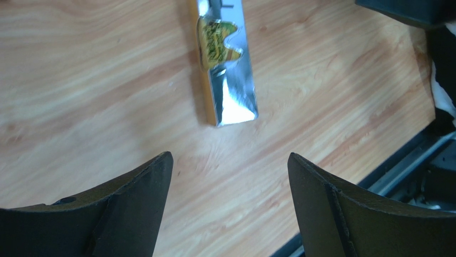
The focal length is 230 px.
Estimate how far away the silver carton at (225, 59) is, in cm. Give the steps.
True size: about 5.0 cm
Edge pixels: (199, 63), (249, 56)
Size in pixels = sqrt((249 - 199)^2 + (63 - 56)^2) = 50 px
Depth = focal length * true size / size in pixels = 230 * 5.0 / 50 = 23.0 cm
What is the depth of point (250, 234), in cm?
29.1
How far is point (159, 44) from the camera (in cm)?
24.2
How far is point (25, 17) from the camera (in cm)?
20.3
